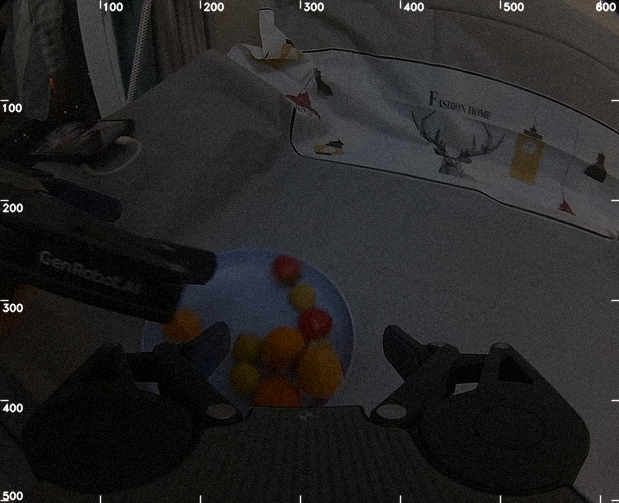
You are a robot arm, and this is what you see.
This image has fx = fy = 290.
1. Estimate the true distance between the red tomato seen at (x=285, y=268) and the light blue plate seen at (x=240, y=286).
5.1 cm
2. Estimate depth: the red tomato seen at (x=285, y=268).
28.7 cm
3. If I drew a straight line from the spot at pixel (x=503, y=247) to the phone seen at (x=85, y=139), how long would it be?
53.6 cm
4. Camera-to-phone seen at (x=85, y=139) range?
22.5 cm
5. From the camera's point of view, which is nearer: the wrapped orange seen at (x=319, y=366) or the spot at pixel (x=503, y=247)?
the wrapped orange seen at (x=319, y=366)
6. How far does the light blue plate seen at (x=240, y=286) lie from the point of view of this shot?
29.2 cm
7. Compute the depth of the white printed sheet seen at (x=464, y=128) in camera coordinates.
44.2 cm
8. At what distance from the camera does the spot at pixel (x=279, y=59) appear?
40.0 cm
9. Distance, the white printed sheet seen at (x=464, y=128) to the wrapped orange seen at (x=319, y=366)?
49.1 cm
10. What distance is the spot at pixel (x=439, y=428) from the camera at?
4.9 cm
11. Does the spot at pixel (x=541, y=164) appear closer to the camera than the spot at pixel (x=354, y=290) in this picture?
no
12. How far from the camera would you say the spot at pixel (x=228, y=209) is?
37.6 cm
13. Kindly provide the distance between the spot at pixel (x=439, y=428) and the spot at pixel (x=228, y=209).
36.8 cm
